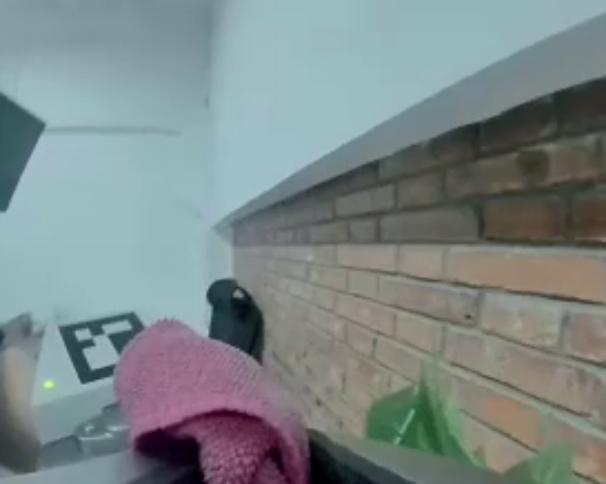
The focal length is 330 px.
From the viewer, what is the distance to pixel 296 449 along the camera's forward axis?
7.9cm

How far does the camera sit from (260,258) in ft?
5.212

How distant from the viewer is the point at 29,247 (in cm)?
199.7

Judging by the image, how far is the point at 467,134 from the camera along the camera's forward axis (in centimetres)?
46.0

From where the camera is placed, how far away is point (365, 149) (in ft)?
1.752

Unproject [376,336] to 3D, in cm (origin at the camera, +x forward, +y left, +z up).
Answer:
(66.6, -15.3, -19.2)

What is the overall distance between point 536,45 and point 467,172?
10.20 inches

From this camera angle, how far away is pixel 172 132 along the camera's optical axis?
236.4 cm

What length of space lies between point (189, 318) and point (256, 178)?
1696 millimetres

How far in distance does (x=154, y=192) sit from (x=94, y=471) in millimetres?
2519

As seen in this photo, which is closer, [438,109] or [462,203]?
[438,109]

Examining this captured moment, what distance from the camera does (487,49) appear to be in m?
0.254

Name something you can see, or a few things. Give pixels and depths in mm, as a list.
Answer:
- pink cloth [216, 469]: 70 mm

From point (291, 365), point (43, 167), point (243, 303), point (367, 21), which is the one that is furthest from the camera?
point (43, 167)

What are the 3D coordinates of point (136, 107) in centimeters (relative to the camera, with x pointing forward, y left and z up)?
(227.5, 122.6, 103.6)

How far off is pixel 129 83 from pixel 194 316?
185.6 cm

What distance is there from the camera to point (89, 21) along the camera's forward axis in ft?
7.041

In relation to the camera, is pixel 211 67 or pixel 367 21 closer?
pixel 367 21
